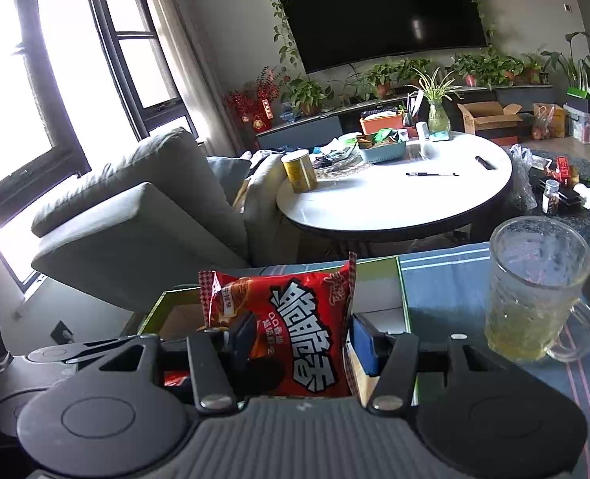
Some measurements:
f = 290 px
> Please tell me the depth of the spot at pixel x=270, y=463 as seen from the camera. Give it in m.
0.039 m from the camera.
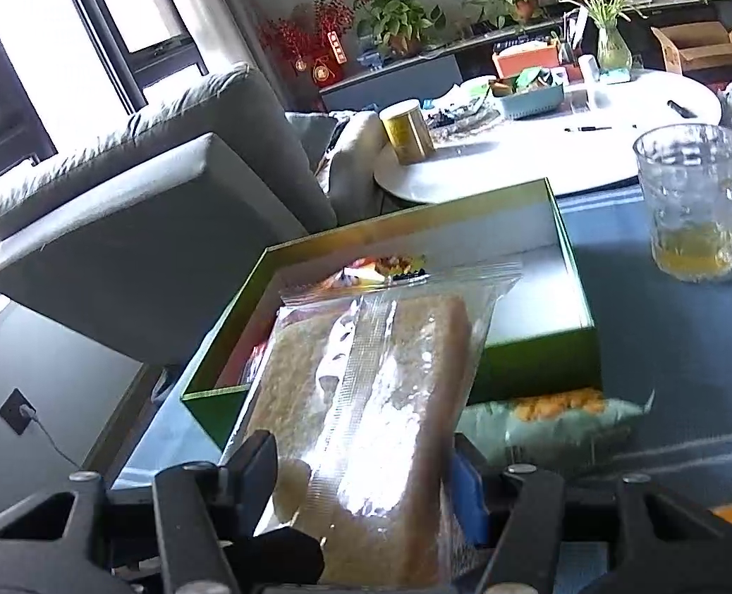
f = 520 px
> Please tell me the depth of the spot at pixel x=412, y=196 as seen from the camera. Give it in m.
0.907 m from the camera.
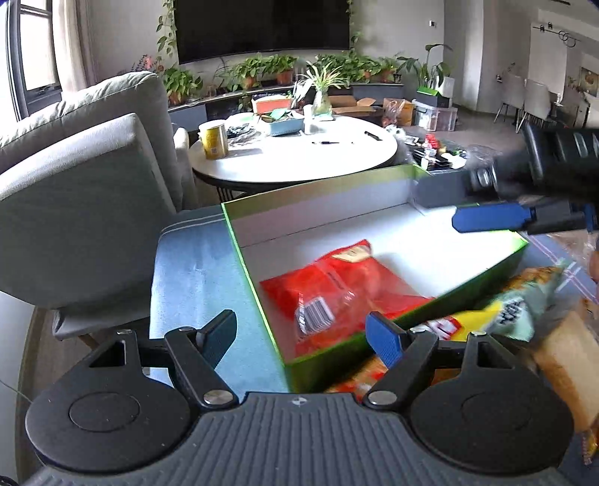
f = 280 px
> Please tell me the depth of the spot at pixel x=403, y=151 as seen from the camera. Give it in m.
0.907 m from the camera.
